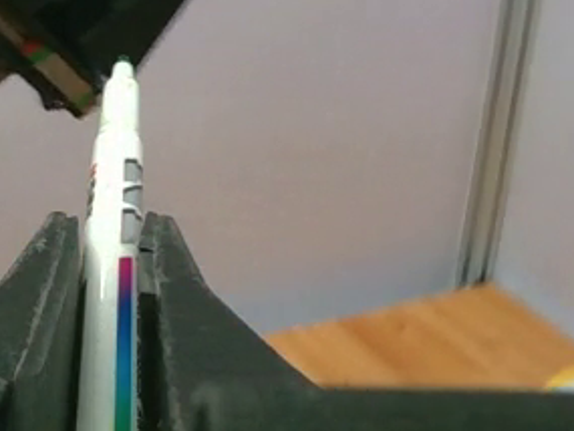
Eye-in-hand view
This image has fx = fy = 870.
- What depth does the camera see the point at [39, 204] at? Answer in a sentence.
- The point at [39, 204] is at a depth of 779 mm.
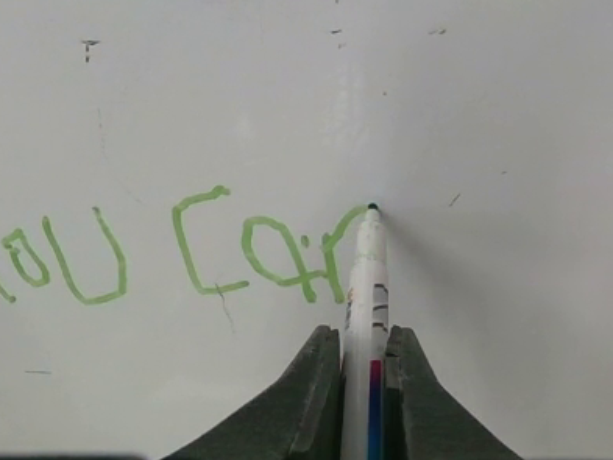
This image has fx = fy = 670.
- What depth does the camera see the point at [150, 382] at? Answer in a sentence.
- The point at [150, 382] is at a depth of 260 mm.
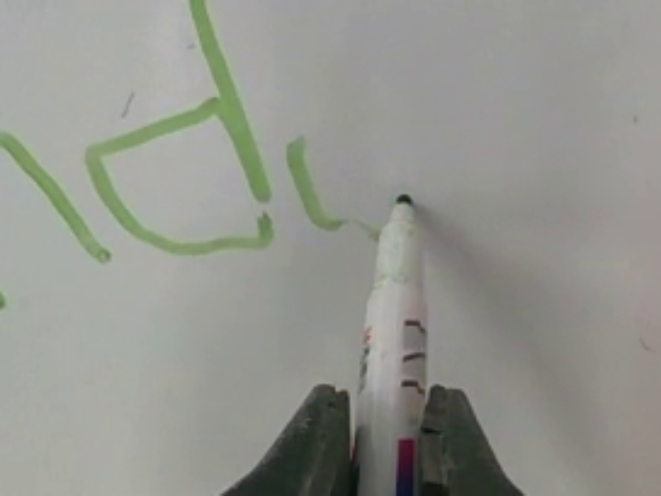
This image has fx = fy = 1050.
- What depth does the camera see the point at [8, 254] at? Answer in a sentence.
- The point at [8, 254] is at a depth of 207 mm.
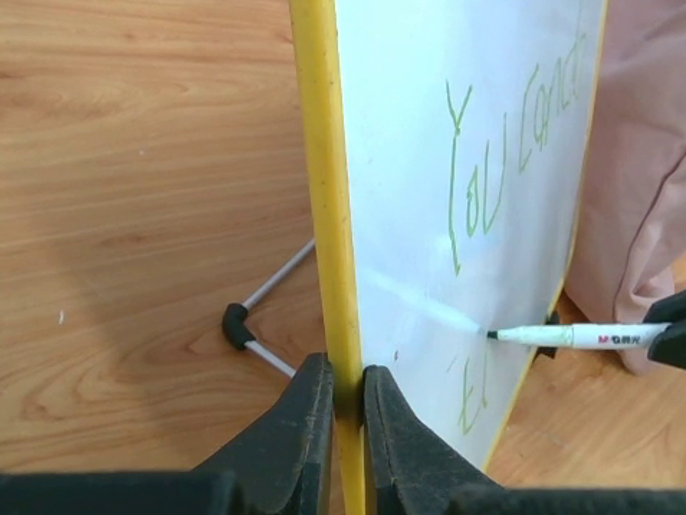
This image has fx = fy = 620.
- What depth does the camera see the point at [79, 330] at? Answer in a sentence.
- The point at [79, 330] is at a depth of 270 mm.
